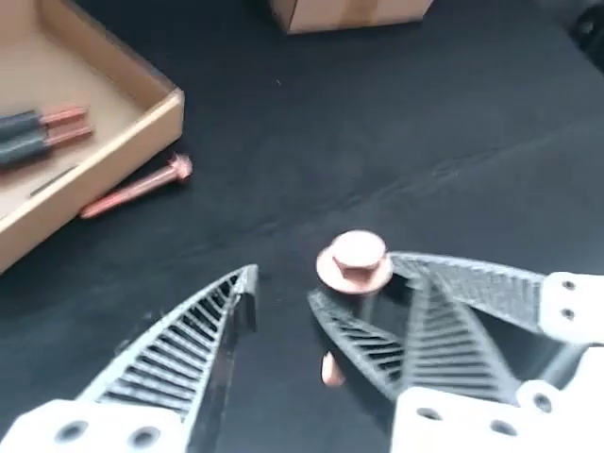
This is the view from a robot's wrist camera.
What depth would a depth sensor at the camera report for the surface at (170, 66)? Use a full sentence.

The estimated depth of the surface at (170, 66) from the camera is 0.330 meters.

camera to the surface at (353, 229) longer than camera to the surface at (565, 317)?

Yes

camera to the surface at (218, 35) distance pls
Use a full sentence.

The photo places the surface at (218, 35) at a depth of 0.363 meters.

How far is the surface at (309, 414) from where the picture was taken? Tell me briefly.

The depth at the surface at (309, 414) is 0.254 meters.

